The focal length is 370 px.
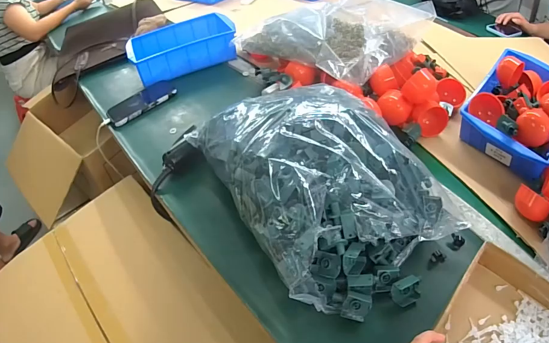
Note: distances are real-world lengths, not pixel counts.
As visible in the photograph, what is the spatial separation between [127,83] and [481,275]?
86.8cm

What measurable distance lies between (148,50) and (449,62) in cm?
74.0

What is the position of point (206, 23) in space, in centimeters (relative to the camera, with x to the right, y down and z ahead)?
(-17.8, -39.9, 92.2)

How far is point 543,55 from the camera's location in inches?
32.54

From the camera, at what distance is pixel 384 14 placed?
646 mm

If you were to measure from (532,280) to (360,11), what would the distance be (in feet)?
1.689

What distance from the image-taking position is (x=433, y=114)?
602 mm

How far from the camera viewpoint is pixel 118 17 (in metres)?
0.991

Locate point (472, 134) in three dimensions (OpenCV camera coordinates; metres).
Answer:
(0.336, -0.077, 0.573)

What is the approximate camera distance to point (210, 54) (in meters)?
0.810

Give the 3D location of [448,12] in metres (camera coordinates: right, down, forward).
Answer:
(0.534, -0.527, 1.007)

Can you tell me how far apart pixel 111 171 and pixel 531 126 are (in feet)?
2.828

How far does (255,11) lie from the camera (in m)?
1.117

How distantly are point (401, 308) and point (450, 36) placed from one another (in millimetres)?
792

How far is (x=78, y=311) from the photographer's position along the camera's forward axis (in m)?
0.509

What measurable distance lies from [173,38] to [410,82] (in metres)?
0.622

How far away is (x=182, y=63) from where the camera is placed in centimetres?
79.3

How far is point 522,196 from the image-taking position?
46.0 centimetres
